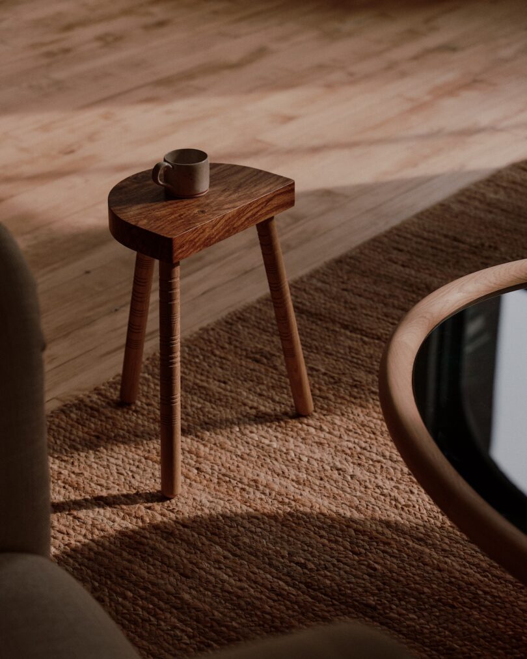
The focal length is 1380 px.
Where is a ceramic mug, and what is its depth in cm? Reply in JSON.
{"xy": [183, 172], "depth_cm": 226.5}
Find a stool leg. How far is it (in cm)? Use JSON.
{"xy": [169, 377], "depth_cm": 231.4}
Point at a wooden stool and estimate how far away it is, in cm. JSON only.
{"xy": [185, 240], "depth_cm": 219.5}
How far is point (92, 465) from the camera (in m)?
2.520
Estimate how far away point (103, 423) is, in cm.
262.4
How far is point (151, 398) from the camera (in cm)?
269.5
